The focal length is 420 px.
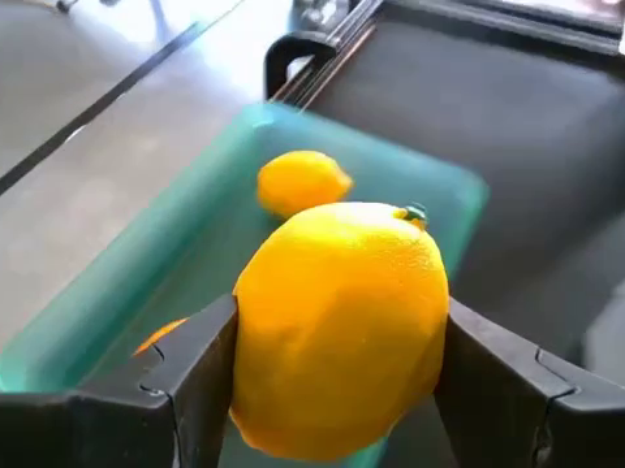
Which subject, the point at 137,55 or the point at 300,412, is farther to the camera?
the point at 137,55

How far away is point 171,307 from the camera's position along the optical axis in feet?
0.944

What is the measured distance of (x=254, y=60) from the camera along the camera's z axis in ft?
6.106

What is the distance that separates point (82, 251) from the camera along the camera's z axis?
1.268m

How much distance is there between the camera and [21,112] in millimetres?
1630

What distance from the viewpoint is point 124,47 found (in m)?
1.900

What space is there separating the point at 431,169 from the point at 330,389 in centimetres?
23.4

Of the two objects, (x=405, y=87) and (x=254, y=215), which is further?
(x=405, y=87)

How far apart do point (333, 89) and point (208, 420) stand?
41.9cm

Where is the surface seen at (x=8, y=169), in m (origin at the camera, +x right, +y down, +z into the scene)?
(-1.082, -0.229, 1.451)

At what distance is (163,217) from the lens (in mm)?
288

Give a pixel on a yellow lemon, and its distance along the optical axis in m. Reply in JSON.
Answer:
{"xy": [302, 183], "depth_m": 0.303}

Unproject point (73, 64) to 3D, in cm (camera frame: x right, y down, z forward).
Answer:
(-105.9, -75.2, 182.2)

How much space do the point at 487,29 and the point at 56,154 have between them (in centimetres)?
152.4

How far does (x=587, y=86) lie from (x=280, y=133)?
346mm

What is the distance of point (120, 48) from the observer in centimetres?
189.3

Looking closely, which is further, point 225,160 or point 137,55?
point 137,55

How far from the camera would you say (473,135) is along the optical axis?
405 mm

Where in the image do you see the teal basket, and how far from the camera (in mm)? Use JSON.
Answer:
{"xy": [100, 312], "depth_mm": 263}
